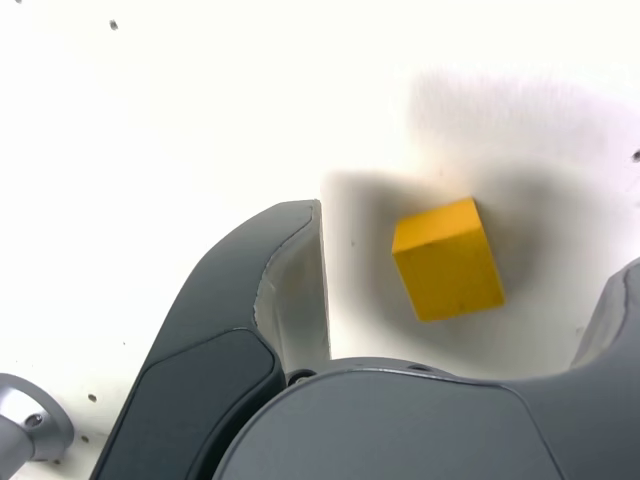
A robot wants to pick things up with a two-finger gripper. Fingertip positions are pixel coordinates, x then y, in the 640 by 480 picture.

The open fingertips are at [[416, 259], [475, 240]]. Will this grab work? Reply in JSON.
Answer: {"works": false, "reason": "too_narrow"}

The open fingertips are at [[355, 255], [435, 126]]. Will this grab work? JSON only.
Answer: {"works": false, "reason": "slips"}

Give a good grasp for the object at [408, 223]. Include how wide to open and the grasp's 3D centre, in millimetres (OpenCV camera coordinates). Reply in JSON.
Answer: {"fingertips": [[387, 268], [508, 233]], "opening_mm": 64, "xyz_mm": [67, 6, 204]}

